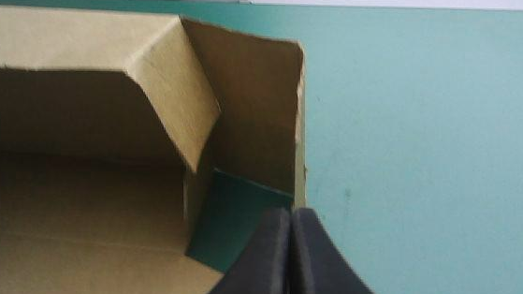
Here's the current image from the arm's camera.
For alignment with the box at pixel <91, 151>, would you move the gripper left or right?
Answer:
left
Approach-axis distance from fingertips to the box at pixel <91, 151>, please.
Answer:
32 cm
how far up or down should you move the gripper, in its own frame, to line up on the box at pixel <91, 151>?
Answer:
12 cm down
